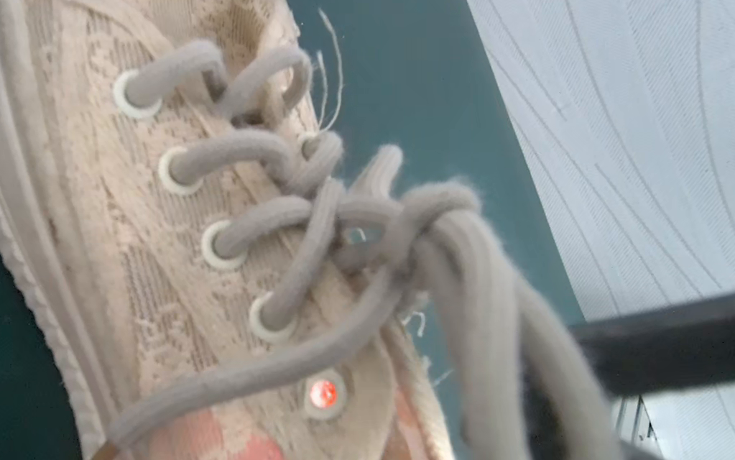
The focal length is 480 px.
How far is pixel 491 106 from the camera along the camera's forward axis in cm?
37.7

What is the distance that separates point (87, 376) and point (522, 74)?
0.42 m

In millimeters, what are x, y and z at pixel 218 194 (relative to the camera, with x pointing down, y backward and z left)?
(-8, -112, 36)

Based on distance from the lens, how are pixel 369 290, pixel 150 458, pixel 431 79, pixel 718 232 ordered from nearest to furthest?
1. pixel 150 458
2. pixel 369 290
3. pixel 431 79
4. pixel 718 232

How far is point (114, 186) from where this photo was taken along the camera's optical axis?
98 mm

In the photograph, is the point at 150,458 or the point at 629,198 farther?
the point at 629,198

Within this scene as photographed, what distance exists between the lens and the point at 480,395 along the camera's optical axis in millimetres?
73

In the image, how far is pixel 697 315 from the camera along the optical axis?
3.15 inches

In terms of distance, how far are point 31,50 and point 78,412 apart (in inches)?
2.99

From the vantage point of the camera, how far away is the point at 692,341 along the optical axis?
0.261 feet

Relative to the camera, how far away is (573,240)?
479 millimetres

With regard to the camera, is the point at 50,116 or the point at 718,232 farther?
the point at 718,232

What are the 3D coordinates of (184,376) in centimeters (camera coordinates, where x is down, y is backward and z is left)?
(2.7, -9.0, 3.7)

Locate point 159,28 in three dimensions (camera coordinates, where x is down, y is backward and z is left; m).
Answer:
(-0.048, -0.120, 0.053)

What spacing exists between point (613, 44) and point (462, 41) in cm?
12.0

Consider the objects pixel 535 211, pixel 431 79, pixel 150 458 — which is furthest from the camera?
pixel 535 211

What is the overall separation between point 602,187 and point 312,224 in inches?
15.39

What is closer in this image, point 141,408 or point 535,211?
point 141,408

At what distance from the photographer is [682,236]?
1.463 ft

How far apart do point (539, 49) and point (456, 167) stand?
16.9 centimetres

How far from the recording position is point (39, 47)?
9.6cm

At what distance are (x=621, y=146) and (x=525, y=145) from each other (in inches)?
2.57

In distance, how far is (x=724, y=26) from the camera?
0.39m
